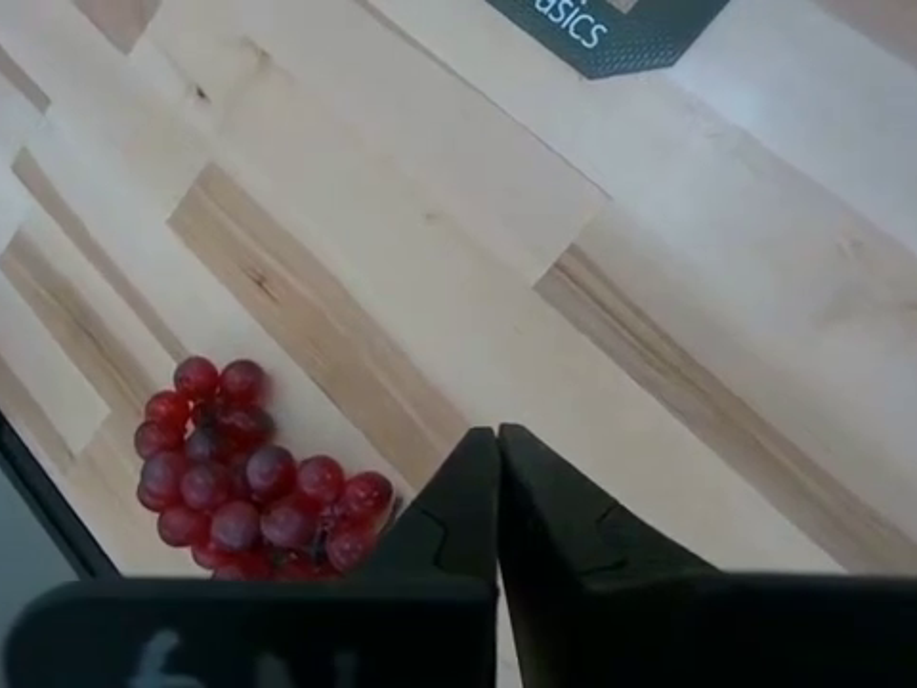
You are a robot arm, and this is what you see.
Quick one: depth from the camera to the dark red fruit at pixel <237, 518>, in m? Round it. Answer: 0.22 metres.
